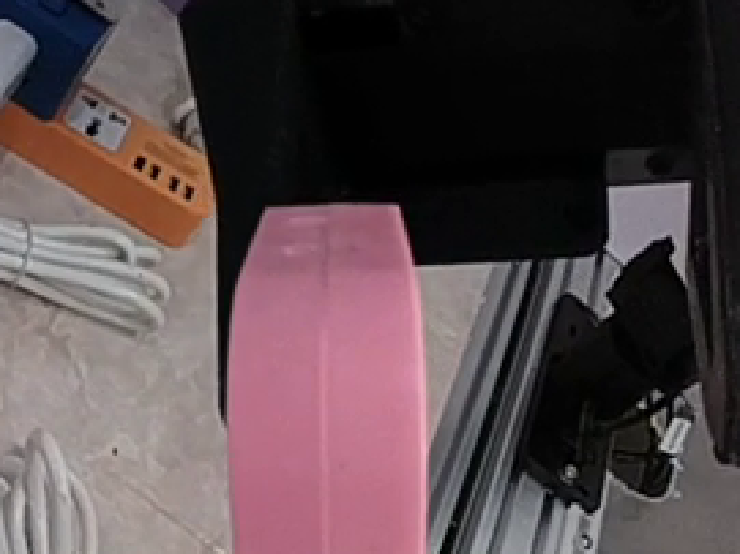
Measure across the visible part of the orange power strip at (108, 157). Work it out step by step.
Real size ≈ 5.4 cm
Edges: (86, 195), (134, 115)
Size in the image = sqrt((134 - 86)^2 + (195 - 115)^2) = 93 px
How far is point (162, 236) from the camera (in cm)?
53.1
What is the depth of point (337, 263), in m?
0.08
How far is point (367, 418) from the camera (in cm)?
7.5
